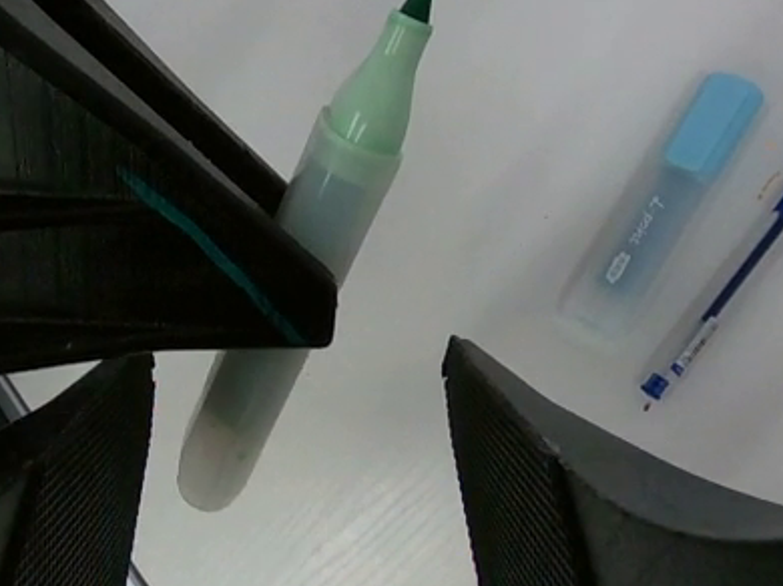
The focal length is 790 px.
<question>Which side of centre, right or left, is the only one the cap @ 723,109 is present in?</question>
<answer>right</answer>
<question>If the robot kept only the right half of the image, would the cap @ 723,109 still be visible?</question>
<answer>yes</answer>
